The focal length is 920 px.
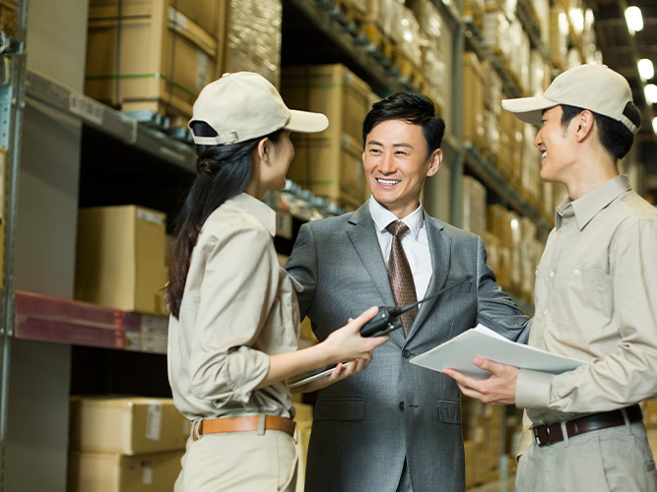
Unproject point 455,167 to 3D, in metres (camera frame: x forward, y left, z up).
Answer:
(8.07, -1.12, 0.69)

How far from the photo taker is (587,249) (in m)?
2.28

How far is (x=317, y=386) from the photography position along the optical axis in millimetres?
2420

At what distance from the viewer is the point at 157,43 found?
3.93 meters

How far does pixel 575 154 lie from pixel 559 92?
17cm

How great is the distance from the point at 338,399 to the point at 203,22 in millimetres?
2256

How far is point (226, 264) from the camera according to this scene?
1.96 m

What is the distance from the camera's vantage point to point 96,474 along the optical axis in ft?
12.3

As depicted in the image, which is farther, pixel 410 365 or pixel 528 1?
pixel 528 1

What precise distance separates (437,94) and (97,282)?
4066mm

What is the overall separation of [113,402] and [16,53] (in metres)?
1.46

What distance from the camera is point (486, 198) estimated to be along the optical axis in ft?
33.4

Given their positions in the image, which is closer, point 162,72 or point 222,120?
point 222,120

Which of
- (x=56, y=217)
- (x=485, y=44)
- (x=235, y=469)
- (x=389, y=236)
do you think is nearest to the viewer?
(x=235, y=469)

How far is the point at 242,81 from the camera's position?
7.04ft

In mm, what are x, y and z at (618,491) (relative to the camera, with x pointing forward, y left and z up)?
(2139, -681, -578)

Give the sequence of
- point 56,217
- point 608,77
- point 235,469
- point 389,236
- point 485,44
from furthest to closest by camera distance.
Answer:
point 485,44 → point 56,217 → point 389,236 → point 608,77 → point 235,469

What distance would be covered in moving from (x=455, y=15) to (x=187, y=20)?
4.53 m

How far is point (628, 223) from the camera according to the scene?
220cm

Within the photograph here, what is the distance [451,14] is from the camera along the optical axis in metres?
8.14

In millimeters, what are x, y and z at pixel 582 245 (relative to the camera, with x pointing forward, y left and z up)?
(2310, -645, 1)

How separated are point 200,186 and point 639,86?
2314 centimetres

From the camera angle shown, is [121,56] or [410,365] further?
[121,56]
